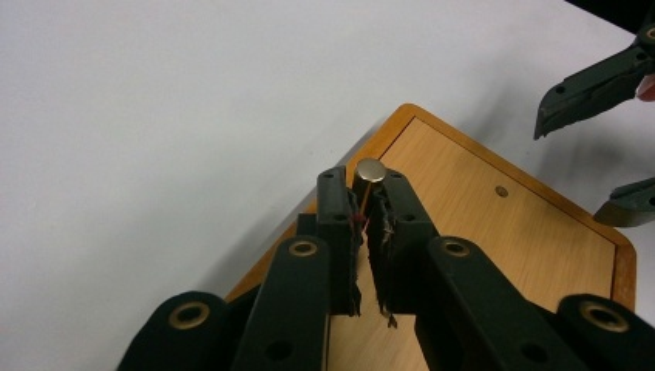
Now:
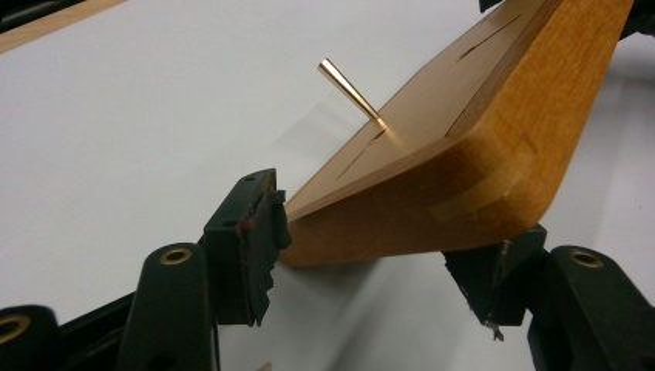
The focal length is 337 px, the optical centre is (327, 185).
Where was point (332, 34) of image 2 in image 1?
[313, 54]
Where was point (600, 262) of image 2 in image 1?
on the gripper
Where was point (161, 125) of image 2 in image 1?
[12, 193]
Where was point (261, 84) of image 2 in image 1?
[203, 127]
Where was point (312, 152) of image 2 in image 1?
hidden
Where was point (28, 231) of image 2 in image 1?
out of view
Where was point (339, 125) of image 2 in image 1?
hidden
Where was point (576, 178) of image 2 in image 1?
hidden
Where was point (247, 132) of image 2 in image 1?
[173, 222]
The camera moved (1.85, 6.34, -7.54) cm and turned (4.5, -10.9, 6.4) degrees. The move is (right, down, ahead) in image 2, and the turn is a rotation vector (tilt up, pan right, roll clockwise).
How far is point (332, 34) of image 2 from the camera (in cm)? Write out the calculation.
Same point in image 1: (313, 54)
Lens distortion: small
With the camera's turn undone = (313, 54) rotated by (-4.5, 10.9, -6.4) degrees = (364, 82)
Shift in y = 82 - 34 = 48 px
Pixels from centre = 82 - 185 = -103 px
Depth = (focal length * move down - pixels from centre * move ahead) / shift = (337 * 6.34 - (-103) * (-7.54)) / 48 = (2136.58 - 776.62) / 48 = 1359.96 / 48 = 28.3 cm
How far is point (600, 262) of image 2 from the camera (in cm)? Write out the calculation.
Same point in image 1: it moves with the camera, so can't triangulate
Depth by eye: about 6.7 cm
